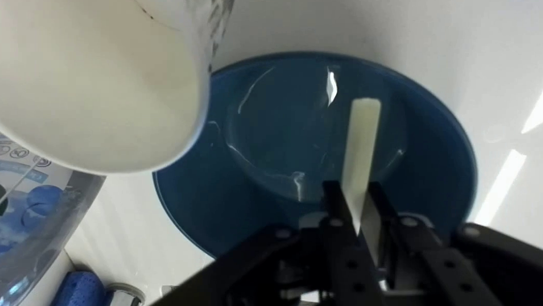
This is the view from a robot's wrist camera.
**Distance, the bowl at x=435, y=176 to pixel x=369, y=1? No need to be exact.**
The direct distance between the bowl at x=435, y=176 and pixel x=369, y=1 works out to 0.11 metres.

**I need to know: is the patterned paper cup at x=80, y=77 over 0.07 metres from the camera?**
yes

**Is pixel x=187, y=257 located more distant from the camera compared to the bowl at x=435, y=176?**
yes

